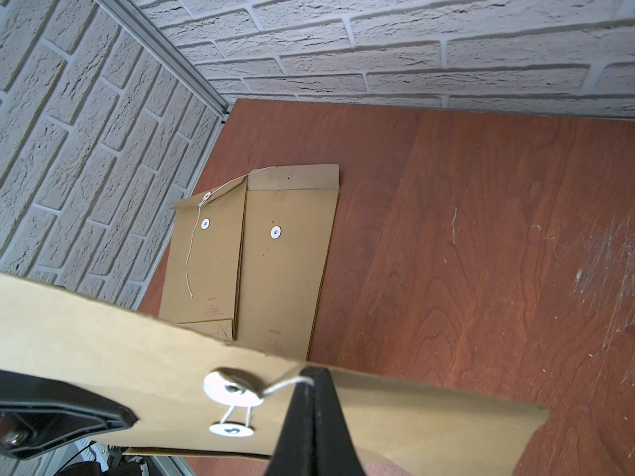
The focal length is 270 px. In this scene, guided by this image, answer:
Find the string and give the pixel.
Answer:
[281,385]

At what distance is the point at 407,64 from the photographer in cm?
40.1

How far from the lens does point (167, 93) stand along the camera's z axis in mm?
660

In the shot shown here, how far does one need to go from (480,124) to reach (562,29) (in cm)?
13.8

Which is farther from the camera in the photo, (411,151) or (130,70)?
(130,70)

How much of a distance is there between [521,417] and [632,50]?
39.4 cm

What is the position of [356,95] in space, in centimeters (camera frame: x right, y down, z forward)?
(7.4, -25.8, 51.2)

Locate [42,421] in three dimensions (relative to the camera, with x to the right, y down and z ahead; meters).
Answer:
(-0.163, 0.102, 0.160)

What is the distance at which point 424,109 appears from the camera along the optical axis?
45.7 centimetres

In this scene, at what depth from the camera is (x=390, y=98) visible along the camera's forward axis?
0.482 meters

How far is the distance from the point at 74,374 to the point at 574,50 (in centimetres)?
49.4

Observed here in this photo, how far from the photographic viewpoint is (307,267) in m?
0.474

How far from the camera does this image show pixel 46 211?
1.742 feet

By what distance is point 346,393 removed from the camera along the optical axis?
0.317ft

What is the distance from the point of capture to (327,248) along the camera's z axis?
467mm

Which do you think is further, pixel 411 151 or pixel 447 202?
pixel 411 151

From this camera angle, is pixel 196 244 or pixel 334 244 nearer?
pixel 334 244

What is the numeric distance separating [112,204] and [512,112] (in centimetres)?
80.6
